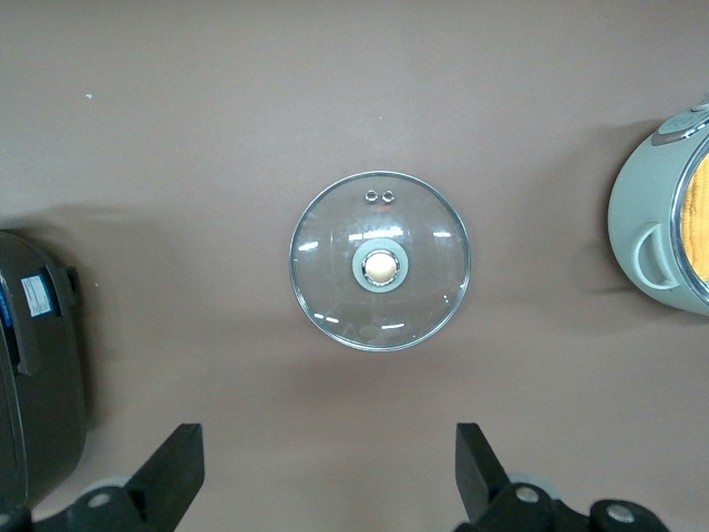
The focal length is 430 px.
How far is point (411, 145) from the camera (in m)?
0.552
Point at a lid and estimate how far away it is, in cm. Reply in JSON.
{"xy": [380, 249], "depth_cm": 54.7}
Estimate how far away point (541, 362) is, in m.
0.587
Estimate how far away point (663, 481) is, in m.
0.608
